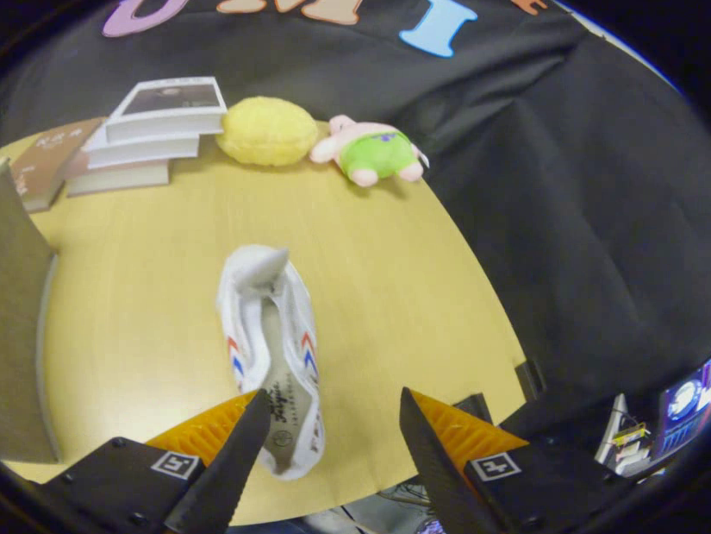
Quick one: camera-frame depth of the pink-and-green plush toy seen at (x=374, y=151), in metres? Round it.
0.45 metres.
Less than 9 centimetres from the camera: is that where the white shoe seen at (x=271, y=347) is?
No.
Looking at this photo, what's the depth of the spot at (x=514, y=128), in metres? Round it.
0.76 metres.
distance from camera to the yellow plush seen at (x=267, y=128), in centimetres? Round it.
37 centimetres.
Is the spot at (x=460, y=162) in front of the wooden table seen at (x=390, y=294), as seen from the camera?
No.
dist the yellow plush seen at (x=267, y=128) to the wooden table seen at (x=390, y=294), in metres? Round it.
0.34 metres.
